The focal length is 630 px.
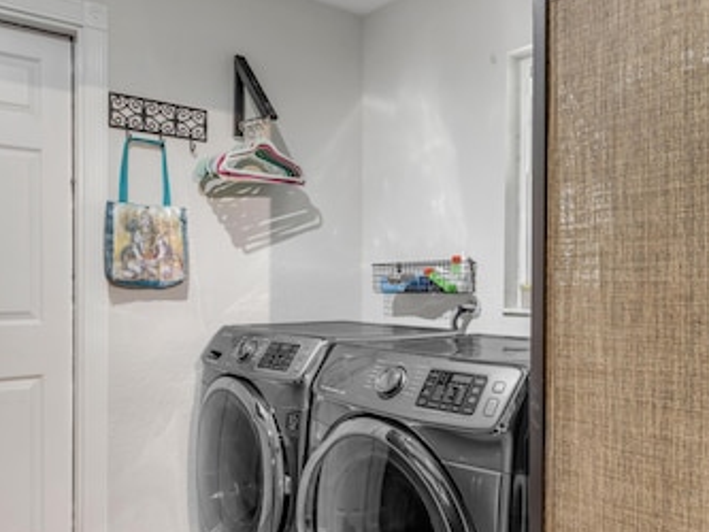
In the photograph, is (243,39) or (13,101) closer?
(13,101)

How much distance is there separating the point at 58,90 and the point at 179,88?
17.4 inches

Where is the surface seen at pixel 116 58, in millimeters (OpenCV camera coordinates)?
(-865, -746, 2271)

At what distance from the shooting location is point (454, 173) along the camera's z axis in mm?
2532

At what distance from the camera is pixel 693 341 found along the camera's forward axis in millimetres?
969

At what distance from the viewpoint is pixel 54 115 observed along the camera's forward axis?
7.14ft

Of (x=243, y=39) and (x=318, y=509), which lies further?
(x=243, y=39)

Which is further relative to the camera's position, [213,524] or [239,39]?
[239,39]

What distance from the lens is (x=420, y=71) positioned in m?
2.70

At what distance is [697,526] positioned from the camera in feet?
3.10

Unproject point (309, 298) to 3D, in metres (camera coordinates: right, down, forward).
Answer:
(-0.20, 0.15, 2.78)

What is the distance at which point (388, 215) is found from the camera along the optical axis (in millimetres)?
2830

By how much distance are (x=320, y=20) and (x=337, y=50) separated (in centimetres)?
15

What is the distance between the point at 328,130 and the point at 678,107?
1.99 metres

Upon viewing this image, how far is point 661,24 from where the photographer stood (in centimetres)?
103

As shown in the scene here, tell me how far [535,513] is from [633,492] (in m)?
0.21

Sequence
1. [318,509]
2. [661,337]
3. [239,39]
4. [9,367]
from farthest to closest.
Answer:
[239,39], [9,367], [318,509], [661,337]

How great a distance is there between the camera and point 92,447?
7.11 feet

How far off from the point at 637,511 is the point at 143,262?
178 centimetres

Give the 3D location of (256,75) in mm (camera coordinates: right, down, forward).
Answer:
(-413, -787, 2644)

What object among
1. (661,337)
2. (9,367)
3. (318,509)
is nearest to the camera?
(661,337)

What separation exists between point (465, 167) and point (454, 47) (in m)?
0.48

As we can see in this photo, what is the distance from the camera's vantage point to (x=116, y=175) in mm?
2258
